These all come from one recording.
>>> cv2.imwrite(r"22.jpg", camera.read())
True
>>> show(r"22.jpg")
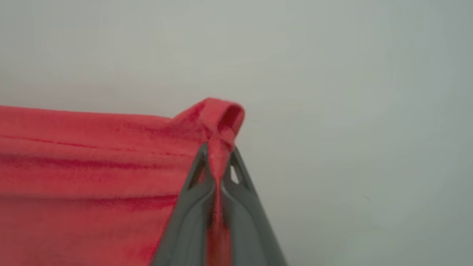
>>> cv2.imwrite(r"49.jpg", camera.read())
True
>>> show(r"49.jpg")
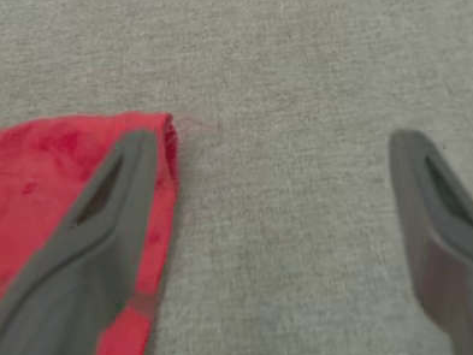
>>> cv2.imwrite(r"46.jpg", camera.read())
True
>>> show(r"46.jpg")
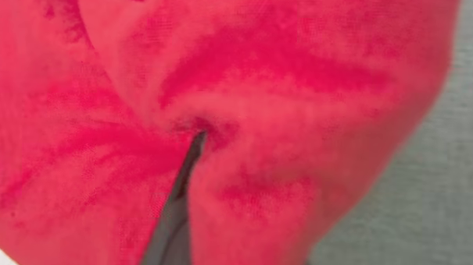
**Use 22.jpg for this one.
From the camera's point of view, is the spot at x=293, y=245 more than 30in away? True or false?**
False

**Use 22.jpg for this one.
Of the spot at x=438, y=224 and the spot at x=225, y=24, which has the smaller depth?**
spot at x=225, y=24

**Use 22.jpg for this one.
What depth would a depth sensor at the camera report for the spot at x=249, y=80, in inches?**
10.0

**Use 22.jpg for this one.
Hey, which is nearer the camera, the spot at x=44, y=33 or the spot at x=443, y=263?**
spot at x=44, y=33

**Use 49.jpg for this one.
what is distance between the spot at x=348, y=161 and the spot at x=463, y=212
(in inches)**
3.6

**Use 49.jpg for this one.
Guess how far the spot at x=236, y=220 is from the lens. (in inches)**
6.7

